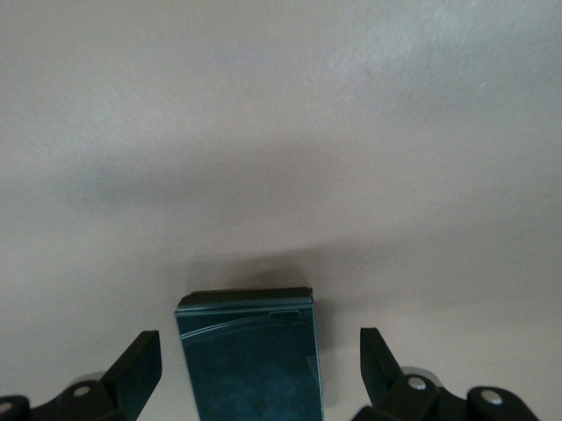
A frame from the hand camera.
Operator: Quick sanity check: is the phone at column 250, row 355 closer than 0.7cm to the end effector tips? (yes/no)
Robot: No.
